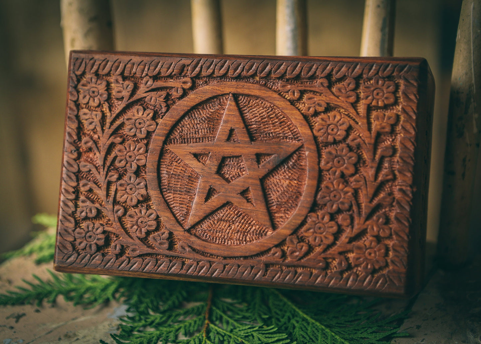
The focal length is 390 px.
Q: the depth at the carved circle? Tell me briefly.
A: Looks like 22.9cm.
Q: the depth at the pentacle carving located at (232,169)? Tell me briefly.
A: Depth: 22.5cm.
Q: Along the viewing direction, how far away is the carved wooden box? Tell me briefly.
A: About 22.1cm.
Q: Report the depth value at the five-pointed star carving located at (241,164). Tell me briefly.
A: Estimated at 22.4cm.
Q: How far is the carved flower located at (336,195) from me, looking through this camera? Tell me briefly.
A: Close to 21.4cm.
